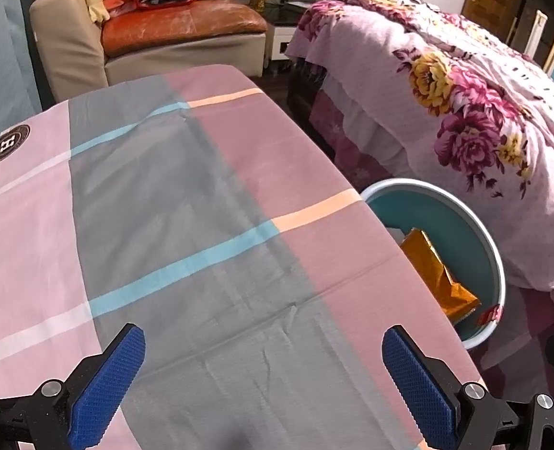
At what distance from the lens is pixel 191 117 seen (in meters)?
0.32

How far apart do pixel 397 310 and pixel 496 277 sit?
0.22 m

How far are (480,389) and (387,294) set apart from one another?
153 mm

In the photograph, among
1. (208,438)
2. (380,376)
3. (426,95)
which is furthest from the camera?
(426,95)

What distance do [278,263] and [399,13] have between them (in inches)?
28.73

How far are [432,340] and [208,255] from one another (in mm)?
187

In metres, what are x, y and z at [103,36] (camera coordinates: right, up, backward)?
(-0.661, 0.764, -0.836)

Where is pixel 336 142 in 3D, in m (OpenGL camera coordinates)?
(0.156, 0.218, -0.740)

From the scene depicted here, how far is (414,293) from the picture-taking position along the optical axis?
0.714 ft

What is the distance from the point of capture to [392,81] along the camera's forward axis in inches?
19.54

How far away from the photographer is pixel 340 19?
1.880ft

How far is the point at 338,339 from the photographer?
0.619 ft

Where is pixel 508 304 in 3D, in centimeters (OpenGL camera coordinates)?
(38.6, -12.1, -36.3)

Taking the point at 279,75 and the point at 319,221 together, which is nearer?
the point at 319,221

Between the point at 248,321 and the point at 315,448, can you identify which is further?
the point at 248,321

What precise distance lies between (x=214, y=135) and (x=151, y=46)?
0.89 metres

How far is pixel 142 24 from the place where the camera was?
85.3 cm

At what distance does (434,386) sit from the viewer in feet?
0.23

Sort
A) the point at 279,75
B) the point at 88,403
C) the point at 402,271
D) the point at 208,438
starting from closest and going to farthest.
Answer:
the point at 88,403, the point at 208,438, the point at 402,271, the point at 279,75

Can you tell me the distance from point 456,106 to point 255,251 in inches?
16.44

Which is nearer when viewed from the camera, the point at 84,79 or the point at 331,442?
the point at 331,442

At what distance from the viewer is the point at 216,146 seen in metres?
0.29

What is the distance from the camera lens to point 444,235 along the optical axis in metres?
0.40
